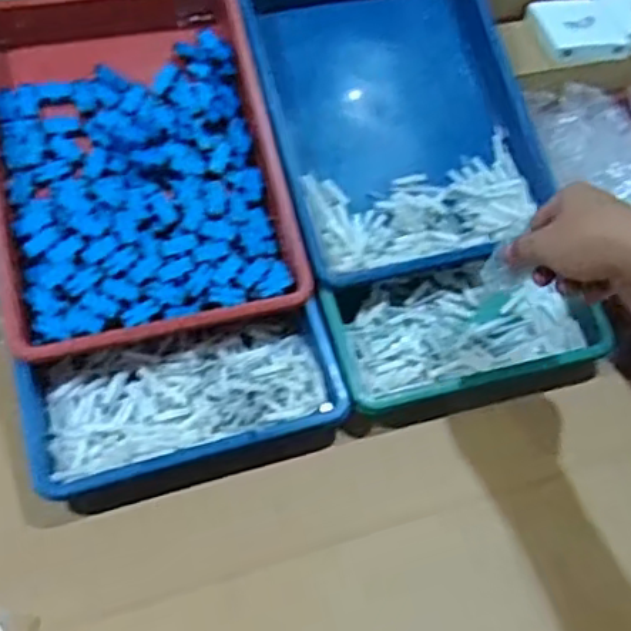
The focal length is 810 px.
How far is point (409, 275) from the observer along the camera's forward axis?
71.5cm

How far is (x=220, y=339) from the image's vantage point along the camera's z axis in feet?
2.194

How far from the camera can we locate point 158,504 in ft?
2.008

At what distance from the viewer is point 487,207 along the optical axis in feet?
2.378

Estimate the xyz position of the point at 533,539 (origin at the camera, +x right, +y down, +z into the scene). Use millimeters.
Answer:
(162, 166, 600)

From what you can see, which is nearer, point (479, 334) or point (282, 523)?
point (282, 523)

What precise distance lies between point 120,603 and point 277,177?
0.347 m

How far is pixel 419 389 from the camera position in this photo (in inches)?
25.78

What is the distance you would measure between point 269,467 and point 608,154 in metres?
0.446

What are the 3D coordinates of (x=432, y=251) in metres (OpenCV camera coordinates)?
(0.102, -0.056, 0.699)

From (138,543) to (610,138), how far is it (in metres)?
0.577

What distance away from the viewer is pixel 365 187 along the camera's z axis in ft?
2.362

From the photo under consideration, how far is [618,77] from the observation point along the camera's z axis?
2.745 feet

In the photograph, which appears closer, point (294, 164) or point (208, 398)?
point (208, 398)

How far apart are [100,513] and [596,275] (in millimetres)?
392

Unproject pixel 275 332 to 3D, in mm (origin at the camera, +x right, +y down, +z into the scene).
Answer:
(-33, 14, 673)

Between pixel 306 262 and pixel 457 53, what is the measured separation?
28.6 centimetres

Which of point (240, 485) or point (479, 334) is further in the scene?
point (479, 334)

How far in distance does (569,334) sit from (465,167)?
180mm

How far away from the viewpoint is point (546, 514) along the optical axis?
606 millimetres

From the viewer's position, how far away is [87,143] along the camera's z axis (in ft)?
2.260
